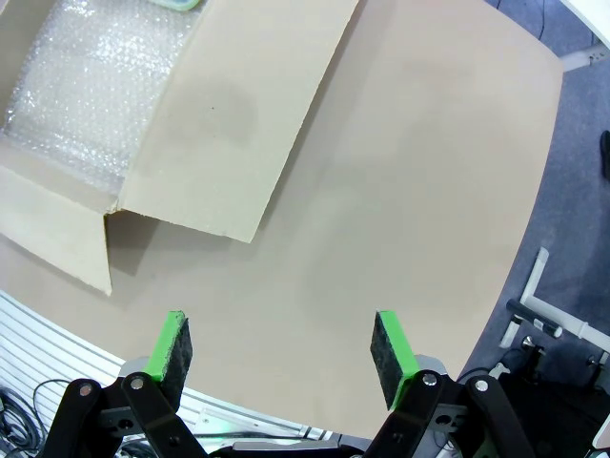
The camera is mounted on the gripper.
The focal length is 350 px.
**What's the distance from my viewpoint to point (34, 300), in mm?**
351mm

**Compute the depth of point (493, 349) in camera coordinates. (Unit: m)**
1.318m

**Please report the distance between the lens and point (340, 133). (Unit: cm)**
34.7cm

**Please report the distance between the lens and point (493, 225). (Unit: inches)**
14.7in

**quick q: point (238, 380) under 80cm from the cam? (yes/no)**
Yes

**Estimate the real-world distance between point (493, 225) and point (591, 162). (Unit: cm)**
147.1cm

